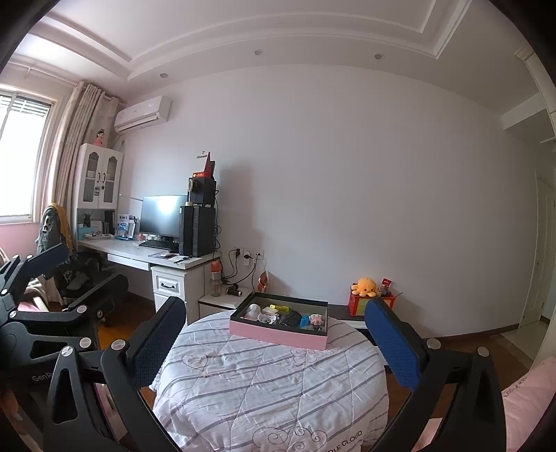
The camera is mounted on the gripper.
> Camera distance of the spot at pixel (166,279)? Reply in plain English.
In camera coordinates, the spot at pixel (166,279) has a depth of 127 centimetres.
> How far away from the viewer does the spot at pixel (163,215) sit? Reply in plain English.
The spot at pixel (163,215) sits 168 centimetres from the camera.
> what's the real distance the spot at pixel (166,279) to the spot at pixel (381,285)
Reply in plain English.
The direct distance between the spot at pixel (166,279) and the spot at pixel (381,285) works out to 159 centimetres.
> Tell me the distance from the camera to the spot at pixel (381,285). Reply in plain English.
Looking through the camera, the spot at pixel (381,285) is about 153 centimetres away.
